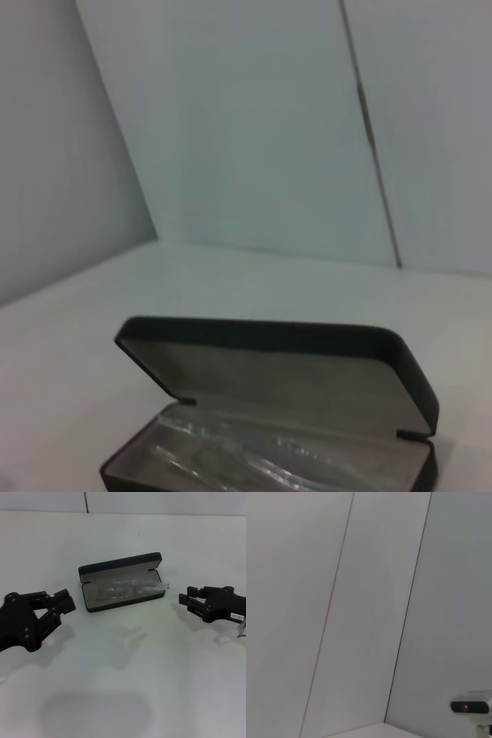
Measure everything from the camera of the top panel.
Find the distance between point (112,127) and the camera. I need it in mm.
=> 794
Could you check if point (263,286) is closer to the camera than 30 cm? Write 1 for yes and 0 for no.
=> 0
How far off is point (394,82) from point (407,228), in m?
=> 0.117
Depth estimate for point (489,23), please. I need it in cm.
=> 38.3
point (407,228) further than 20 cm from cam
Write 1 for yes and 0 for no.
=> 1
